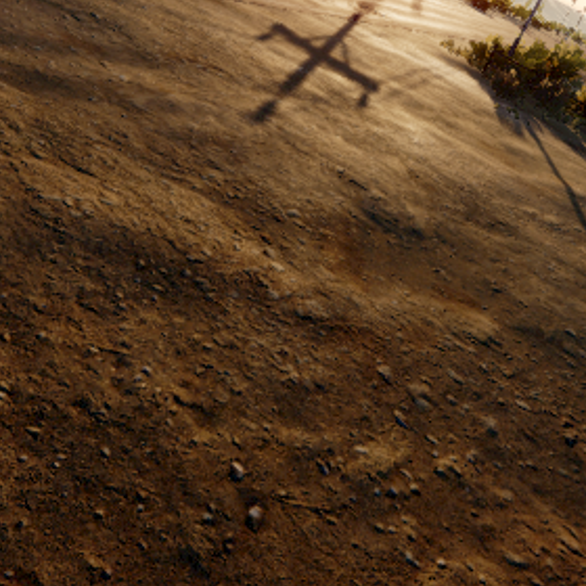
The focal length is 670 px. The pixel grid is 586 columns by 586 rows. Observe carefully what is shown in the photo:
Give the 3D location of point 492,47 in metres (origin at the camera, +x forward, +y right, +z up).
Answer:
(22.59, 7.11, 8.75)

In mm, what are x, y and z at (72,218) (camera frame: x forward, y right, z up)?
(4739, -1520, 541)

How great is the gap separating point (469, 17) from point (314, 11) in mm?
33465

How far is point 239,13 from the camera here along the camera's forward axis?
1300 centimetres

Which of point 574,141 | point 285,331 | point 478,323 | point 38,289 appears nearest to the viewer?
point 38,289

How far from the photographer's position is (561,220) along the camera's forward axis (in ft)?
33.9

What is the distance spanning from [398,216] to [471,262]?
99cm

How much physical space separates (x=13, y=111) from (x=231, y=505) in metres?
3.90

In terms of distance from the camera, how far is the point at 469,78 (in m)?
19.4

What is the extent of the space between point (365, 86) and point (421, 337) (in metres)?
7.85

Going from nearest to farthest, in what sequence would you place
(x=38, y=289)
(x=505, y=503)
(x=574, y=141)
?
(x=38, y=289) → (x=505, y=503) → (x=574, y=141)

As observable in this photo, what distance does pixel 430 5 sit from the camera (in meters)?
39.0

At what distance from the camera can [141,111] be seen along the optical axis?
22.3ft

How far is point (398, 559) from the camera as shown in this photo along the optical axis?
3.69m

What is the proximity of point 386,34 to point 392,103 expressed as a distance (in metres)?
8.87

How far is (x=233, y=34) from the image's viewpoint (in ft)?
36.4

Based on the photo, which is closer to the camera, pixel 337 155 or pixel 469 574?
pixel 469 574

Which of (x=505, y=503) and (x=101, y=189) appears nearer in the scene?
(x=505, y=503)

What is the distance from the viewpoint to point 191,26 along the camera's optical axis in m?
10.4

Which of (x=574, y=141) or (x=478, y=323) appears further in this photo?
(x=574, y=141)

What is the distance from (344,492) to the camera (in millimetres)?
3925

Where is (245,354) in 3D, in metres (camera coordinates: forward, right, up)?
(4.53, -0.30, -0.39)

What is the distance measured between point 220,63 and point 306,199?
369 cm
